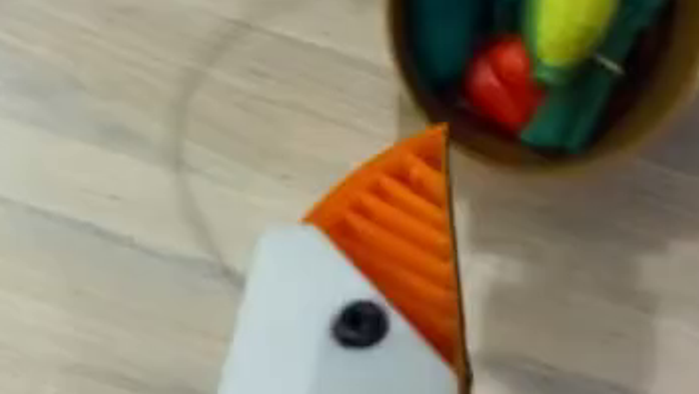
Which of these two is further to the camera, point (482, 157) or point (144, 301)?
point (144, 301)

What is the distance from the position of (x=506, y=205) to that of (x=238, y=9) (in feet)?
0.628

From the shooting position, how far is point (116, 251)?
446mm

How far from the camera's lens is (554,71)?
325 mm

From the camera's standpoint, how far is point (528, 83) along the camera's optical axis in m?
0.336

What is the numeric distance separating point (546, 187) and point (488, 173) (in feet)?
0.109

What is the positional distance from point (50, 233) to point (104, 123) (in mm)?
71

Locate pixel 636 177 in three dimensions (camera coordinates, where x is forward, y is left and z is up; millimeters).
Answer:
(386, -159, 11)

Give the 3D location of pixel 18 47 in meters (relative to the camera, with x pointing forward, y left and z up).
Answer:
(0.456, 0.192, 0.089)

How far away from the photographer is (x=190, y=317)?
1.439 feet

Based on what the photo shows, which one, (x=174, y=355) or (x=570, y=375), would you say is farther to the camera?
(x=174, y=355)

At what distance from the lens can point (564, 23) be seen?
0.310 m

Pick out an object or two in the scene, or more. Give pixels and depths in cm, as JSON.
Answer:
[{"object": "bucket", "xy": [690, 57], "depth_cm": 31.2}]

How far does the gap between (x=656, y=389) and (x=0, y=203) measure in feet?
1.283

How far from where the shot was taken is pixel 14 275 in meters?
0.459

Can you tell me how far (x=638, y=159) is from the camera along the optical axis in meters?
0.386

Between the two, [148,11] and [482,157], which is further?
[148,11]

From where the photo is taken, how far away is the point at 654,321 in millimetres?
387
